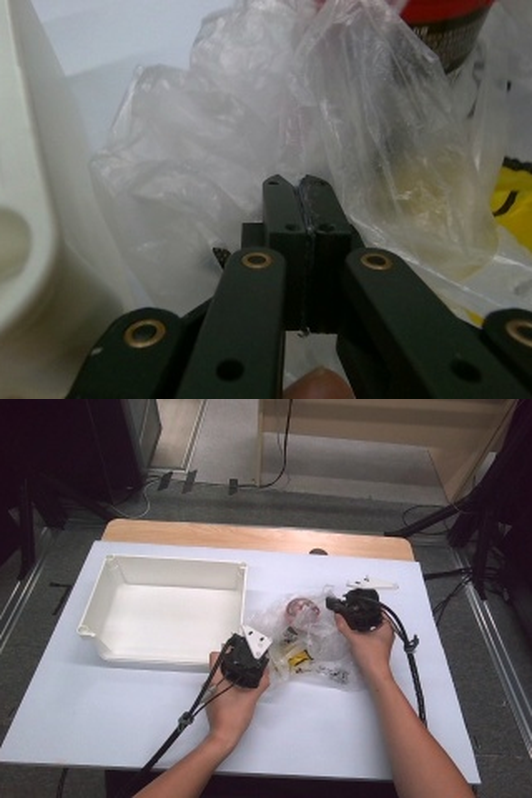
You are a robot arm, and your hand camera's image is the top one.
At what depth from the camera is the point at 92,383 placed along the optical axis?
0.046 meters

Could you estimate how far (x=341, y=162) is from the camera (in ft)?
0.341

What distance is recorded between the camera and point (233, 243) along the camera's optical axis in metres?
0.106

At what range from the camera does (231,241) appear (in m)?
0.106

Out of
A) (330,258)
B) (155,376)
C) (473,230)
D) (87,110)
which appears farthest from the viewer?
(87,110)

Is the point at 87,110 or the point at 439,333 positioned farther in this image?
the point at 87,110

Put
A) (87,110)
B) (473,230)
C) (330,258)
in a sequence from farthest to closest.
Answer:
1. (87,110)
2. (473,230)
3. (330,258)

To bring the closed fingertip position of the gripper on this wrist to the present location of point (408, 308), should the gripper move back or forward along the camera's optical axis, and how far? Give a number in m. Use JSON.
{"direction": "back", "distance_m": 0.056}

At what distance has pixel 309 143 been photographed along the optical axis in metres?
0.106

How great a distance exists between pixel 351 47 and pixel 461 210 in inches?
2.26

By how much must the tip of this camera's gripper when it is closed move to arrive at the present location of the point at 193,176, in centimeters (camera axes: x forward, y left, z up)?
(0.4, 3.1, 1.5)

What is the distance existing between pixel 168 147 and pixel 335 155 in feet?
0.199

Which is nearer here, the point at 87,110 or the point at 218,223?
the point at 218,223

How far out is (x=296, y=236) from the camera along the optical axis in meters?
0.077

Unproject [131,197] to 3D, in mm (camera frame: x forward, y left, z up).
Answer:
(122, 46, 1)

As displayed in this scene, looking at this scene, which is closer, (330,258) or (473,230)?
(330,258)

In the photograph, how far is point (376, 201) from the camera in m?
0.104

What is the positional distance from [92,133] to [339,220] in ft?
0.452

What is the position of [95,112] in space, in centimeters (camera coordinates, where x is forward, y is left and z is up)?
(17.8, 8.5, 4.4)

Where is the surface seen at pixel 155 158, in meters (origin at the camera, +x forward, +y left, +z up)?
(0.128, 0.040, 0.015)

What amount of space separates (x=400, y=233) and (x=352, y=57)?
2.10 inches

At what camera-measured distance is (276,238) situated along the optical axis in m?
0.077

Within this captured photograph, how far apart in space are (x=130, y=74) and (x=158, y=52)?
0.023m

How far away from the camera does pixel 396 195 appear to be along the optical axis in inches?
4.15

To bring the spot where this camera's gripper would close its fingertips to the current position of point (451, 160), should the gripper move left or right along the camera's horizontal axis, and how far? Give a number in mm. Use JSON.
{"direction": "right", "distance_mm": 48}

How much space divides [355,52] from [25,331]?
0.104 meters

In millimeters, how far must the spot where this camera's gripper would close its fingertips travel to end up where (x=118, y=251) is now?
56
